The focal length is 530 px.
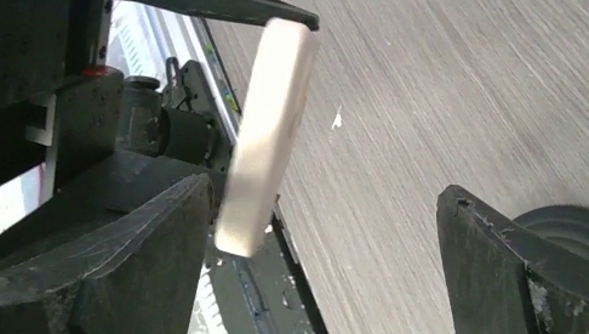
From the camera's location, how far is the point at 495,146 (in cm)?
37.7

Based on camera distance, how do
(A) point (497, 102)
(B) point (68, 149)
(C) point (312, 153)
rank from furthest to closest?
(C) point (312, 153), (A) point (497, 102), (B) point (68, 149)

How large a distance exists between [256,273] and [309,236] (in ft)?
0.251

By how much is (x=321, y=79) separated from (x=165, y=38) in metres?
0.267

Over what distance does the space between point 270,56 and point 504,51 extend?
287mm

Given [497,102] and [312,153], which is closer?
[497,102]

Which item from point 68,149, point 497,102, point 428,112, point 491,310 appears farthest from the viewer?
point 428,112

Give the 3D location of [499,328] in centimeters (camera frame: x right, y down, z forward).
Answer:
(3.7, 2.9, 9.3)

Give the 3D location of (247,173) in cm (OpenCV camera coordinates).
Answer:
(-1.3, 0.2, 15.4)

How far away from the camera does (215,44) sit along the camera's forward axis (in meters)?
0.612

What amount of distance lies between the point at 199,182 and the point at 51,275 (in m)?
0.060

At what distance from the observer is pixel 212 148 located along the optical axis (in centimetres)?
57.2

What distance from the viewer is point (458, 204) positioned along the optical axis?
0.122 meters

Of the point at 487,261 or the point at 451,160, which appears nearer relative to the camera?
the point at 487,261

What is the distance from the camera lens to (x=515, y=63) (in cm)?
37.1

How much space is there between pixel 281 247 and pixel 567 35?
310 millimetres

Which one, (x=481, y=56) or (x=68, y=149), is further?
(x=481, y=56)

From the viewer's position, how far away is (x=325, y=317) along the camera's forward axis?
0.467m

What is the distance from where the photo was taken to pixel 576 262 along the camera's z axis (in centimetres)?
8.5

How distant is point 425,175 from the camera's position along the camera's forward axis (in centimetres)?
41.3

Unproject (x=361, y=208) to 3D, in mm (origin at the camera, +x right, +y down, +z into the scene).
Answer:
(59, 35, 453)

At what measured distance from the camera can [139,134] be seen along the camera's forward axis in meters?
0.487

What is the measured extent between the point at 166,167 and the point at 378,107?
9.90 inches
